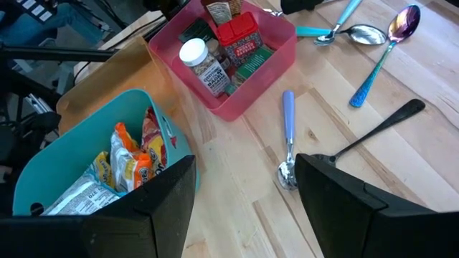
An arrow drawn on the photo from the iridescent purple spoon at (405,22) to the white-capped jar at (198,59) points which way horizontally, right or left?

Left.

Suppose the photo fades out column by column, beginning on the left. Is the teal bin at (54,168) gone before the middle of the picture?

Yes.

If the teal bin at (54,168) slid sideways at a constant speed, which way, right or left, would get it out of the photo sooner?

Left.

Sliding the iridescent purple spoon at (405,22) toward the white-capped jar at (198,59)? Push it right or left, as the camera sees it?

Left.

